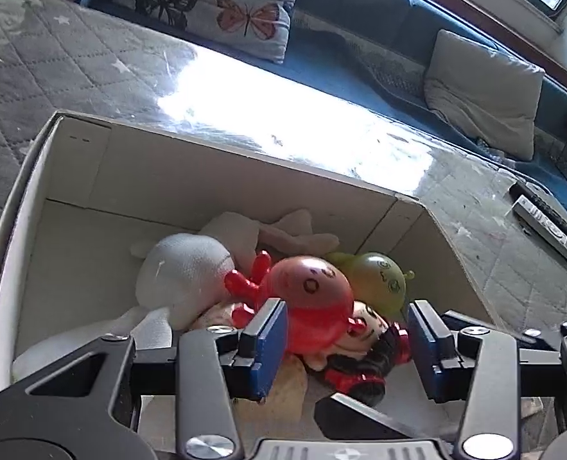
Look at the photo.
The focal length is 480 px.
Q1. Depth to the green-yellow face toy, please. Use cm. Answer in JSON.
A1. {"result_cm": 30.6}

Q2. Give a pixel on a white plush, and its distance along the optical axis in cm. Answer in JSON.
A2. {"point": [182, 270], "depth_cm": 24.2}

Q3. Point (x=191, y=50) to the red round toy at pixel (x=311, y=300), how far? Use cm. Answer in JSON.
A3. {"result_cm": 42.9}

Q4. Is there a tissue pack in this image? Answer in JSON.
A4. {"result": false}

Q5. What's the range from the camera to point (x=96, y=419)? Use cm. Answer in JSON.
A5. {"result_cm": 6.8}

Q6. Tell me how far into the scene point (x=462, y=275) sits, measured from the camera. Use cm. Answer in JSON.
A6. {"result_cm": 31.8}

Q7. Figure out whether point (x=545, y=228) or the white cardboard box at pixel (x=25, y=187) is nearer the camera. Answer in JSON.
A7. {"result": "white cardboard box at pixel (x=25, y=187)"}

